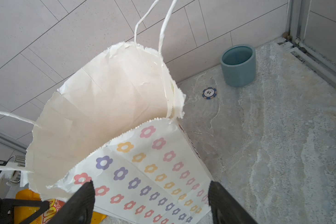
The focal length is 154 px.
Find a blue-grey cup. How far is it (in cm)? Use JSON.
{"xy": [238, 65], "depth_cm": 35.5}
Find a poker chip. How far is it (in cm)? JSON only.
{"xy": [209, 93], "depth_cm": 43.8}
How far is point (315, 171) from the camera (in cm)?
24.9
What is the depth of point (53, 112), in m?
0.244
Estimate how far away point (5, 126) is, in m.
0.699
